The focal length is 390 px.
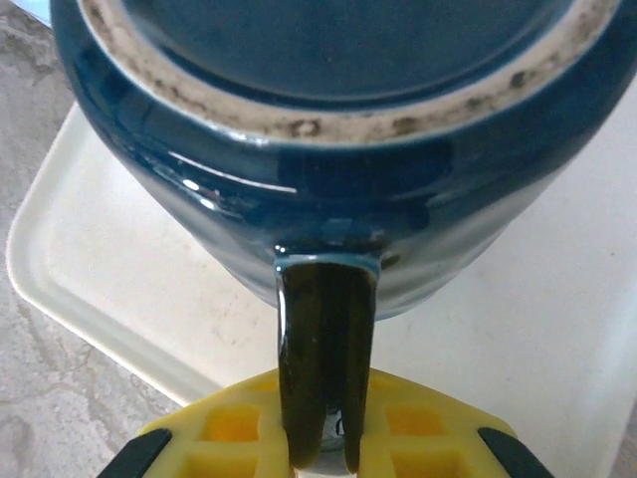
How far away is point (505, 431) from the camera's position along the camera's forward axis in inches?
2.42

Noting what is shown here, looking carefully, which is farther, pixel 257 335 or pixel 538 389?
pixel 257 335

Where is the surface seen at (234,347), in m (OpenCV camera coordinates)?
(-0.036, 0.045, 0.163)

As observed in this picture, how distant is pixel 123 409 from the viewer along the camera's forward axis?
174 millimetres

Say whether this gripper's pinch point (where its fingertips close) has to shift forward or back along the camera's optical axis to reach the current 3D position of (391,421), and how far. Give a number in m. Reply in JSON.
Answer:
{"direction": "back", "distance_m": 0.025}

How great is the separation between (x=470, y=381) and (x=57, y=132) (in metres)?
0.25

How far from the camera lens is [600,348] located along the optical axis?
12.4 cm

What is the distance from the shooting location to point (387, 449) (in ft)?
0.19

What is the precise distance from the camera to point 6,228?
0.730ft

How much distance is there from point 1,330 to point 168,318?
0.352 feet

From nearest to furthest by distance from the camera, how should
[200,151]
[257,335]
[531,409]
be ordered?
[200,151] < [531,409] < [257,335]

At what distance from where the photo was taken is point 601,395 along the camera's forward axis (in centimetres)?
12.1

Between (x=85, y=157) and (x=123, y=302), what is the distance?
0.284ft

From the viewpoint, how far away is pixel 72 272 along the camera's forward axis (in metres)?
0.20

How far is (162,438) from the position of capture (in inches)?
2.39

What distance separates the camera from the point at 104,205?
20.1 cm

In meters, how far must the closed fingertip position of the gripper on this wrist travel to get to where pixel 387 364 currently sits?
0.06

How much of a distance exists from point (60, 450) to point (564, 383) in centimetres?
21.4

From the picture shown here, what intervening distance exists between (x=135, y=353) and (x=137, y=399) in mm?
21

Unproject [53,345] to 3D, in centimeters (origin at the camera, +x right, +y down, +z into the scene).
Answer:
(-13.4, 5.3, 19.4)

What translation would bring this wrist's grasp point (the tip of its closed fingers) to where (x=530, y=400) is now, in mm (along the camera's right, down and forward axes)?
(69, 18, 34)

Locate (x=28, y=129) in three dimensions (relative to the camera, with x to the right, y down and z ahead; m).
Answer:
(-0.179, -0.067, 0.236)

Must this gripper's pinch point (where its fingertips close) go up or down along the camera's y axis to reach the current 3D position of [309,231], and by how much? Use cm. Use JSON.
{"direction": "up", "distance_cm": 3.6}

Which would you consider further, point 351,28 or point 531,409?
point 531,409

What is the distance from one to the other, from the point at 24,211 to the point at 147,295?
8.9 cm

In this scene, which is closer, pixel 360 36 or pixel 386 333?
pixel 360 36

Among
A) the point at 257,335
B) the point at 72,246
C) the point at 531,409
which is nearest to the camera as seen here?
the point at 531,409
